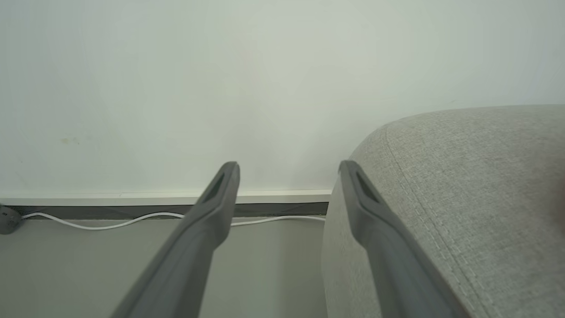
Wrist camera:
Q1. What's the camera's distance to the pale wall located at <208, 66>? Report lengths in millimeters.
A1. The camera sees the pale wall located at <208, 66> at a depth of 359 mm.

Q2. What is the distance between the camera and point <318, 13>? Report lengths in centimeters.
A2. The range from the camera to point <318, 13> is 32.0 cm.

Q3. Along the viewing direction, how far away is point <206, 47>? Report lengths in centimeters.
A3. Measured from the camera, point <206, 47> is 34.2 cm away.

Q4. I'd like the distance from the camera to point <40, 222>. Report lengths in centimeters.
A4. The depth of point <40, 222> is 52.1 cm.

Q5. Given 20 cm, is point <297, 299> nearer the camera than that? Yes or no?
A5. no

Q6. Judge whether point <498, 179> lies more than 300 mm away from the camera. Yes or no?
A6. no

